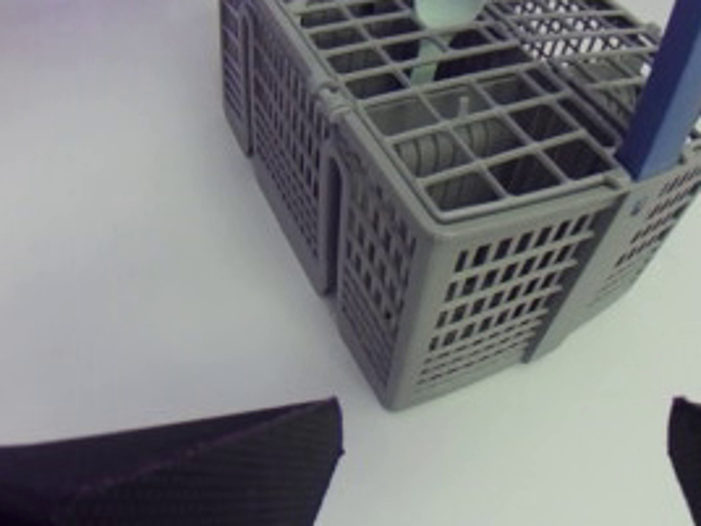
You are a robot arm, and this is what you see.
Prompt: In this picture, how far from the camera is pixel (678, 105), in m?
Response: 0.135 metres

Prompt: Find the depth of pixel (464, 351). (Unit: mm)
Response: 210 millimetres

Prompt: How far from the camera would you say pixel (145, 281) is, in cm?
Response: 27.0 centimetres

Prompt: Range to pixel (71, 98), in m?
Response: 0.348 metres

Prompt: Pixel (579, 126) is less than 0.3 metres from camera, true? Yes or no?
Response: Yes

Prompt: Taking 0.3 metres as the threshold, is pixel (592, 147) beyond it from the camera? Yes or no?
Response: No

